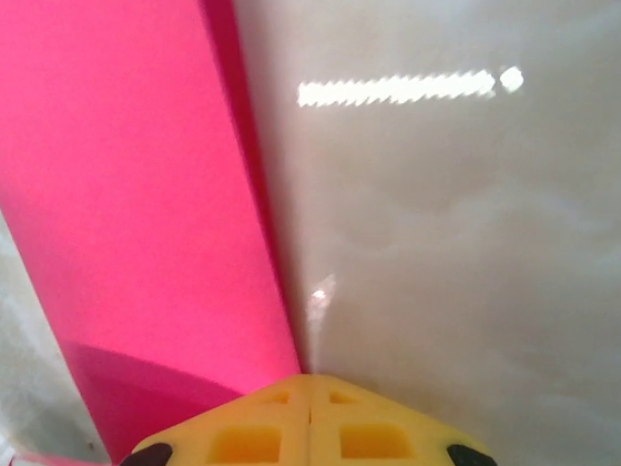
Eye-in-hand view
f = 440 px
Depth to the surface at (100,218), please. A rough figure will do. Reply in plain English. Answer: The surface at (100,218) sits 0.10 metres from the camera.
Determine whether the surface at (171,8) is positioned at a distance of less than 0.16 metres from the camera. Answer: yes
